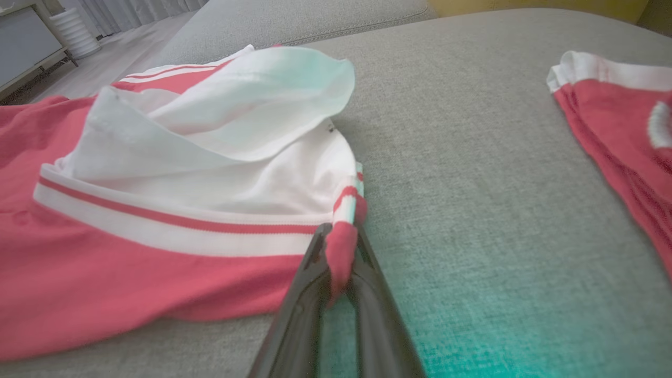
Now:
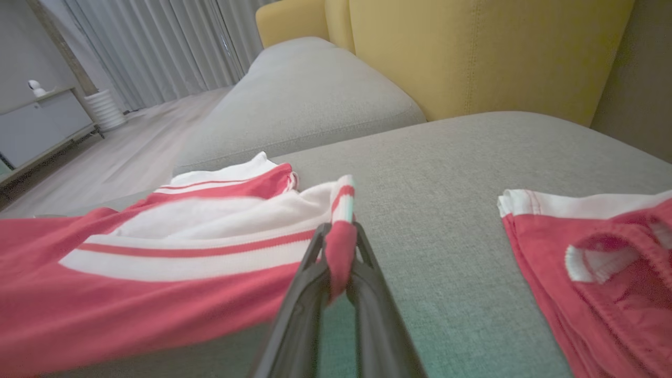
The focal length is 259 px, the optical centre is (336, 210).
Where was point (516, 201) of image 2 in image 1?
[580, 64]
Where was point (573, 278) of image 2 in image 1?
[657, 145]
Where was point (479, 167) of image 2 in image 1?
[520, 48]
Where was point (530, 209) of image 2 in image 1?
[596, 74]
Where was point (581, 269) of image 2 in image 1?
[666, 135]
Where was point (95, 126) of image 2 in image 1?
[66, 52]
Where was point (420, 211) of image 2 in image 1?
[449, 88]
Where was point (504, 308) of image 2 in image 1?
[562, 184]
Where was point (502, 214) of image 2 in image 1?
[553, 89]
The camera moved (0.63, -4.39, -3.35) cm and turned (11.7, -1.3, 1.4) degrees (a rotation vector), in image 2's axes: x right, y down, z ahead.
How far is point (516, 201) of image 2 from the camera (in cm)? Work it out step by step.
Match in image 1: (580, 64)
Lens distortion: too large to triangulate
Depth ~ 16.6 cm
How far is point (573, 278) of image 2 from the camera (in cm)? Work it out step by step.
Match in image 1: (657, 145)
Lens distortion: too large to triangulate
Depth ~ 12.7 cm
